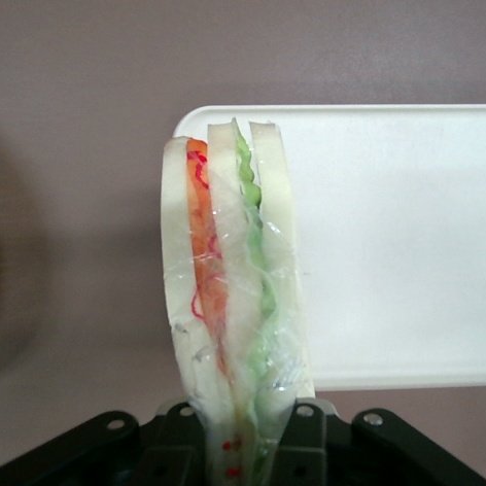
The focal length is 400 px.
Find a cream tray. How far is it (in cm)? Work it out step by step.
Position in the image: (432, 247)
Edge pixels: (391, 105), (392, 388)
Span in pixels = sqrt((392 - 391)**2 + (388 - 105)**2) = 283 px
Actual span ~ 27.2 cm
Distance from the camera = focal length * actual span / span in pixels = 400 * 27.2 / 283 = 38.4 cm
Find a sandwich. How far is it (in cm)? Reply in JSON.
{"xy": [229, 279], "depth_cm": 12.4}
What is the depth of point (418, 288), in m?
0.38
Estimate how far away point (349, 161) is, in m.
0.35
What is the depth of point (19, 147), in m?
0.34
